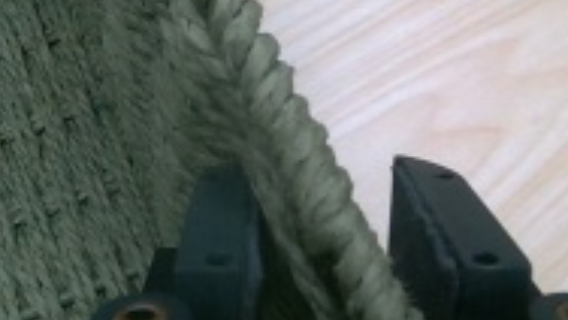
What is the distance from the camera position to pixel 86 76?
0.622ft

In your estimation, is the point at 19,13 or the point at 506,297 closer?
the point at 506,297

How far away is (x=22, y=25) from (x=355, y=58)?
0.105m

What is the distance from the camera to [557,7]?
0.243m

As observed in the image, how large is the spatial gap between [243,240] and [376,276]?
0.69 inches

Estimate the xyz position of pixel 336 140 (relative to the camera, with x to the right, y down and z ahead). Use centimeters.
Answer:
(1.6, -0.6, 20.9)

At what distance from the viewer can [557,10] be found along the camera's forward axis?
0.242 m

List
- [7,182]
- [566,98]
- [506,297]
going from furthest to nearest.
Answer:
[566,98], [7,182], [506,297]

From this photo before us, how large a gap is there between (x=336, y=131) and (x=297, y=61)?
27mm

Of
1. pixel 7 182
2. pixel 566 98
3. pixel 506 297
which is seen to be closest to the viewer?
pixel 506 297

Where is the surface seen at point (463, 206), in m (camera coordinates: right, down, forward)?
(0.025, 0.007, 0.092)

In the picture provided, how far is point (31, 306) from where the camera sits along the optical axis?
166 millimetres

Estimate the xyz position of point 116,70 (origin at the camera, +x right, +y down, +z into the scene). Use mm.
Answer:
(-48, -25, 187)

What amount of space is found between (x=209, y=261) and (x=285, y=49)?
0.147 m

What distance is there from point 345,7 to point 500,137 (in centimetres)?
6.8

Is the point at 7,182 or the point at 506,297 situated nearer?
the point at 506,297

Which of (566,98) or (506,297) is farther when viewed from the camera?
(566,98)

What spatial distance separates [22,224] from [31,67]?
0.047m

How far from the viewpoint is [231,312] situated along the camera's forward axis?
0.077m

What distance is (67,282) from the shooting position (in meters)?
0.169

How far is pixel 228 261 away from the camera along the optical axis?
80 mm

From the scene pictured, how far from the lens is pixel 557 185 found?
8.49 inches

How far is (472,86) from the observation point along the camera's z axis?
0.225m
